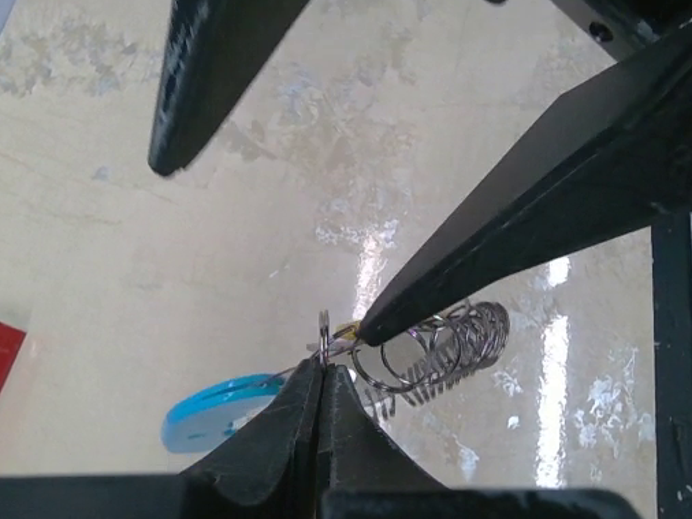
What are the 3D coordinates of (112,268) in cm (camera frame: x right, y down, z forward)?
(-21.8, 0.9, 49.9)

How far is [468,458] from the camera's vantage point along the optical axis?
0.406 metres

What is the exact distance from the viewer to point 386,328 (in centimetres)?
12.1

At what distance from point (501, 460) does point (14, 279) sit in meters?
0.469

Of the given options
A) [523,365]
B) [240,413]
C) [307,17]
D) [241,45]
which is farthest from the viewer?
[307,17]

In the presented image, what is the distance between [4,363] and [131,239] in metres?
0.154

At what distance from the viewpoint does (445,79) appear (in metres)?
0.537

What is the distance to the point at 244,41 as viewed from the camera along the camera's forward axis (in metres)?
0.105

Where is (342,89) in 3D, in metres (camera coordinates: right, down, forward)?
(-0.003, -0.171, 0.546)

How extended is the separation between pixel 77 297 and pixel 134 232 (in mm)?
79

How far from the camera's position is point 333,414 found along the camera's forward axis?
101 mm

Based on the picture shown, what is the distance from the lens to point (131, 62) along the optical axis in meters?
0.589

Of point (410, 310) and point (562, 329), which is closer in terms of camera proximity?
point (410, 310)

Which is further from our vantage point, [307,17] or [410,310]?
[307,17]

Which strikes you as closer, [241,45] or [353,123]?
[241,45]

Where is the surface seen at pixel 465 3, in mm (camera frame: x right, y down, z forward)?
(126, -270, 570)

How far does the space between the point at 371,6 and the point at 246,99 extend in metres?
0.170

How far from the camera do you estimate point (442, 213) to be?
484 mm

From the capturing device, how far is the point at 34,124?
0.571 metres

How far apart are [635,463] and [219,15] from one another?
0.433 m

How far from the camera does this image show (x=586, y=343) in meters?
0.429

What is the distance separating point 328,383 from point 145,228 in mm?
436

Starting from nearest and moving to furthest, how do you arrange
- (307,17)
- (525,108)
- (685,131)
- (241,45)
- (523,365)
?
(685,131), (241,45), (523,365), (525,108), (307,17)
